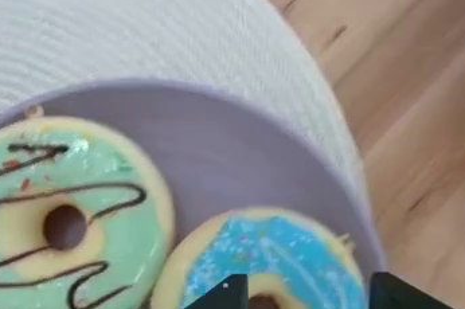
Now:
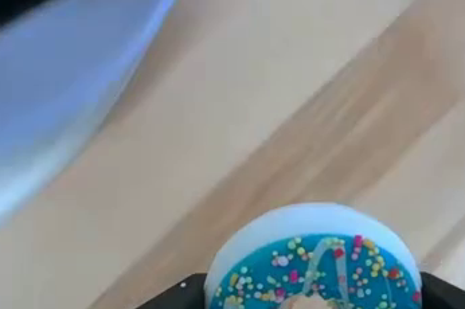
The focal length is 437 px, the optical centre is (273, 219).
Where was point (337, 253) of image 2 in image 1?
moved
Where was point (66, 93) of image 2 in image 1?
out of view
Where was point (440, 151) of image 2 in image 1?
out of view
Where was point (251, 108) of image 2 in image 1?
out of view
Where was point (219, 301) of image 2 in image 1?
moved
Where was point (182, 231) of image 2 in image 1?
out of view
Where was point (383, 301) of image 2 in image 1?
moved
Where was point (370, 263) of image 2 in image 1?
moved
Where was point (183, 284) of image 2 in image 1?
on the gripper
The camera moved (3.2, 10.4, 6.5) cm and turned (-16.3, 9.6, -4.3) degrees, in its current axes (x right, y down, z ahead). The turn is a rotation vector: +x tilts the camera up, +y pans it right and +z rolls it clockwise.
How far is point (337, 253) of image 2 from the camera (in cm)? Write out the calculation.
In image 1: it moved, so can't triangulate
Depth ≈ 8.4 cm
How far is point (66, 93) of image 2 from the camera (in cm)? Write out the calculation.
In image 1: out of view, so can't triangulate
Depth ≈ 13.1 cm
